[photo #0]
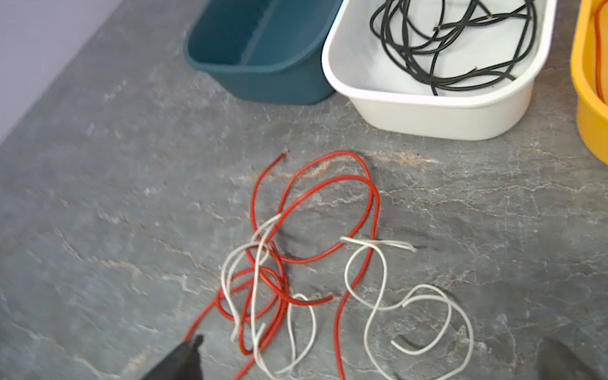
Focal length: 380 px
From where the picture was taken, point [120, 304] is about 366 millimetres away.
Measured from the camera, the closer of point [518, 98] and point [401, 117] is point [518, 98].
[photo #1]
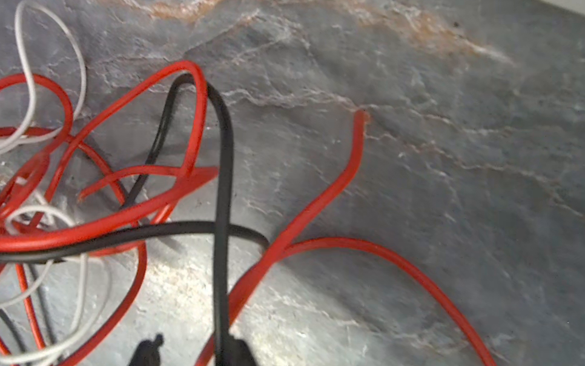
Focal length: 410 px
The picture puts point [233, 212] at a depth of 154 millimetres.
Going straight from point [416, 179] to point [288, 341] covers 69 millimetres.
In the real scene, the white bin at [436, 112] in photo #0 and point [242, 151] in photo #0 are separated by 205 millimetres, point to point.
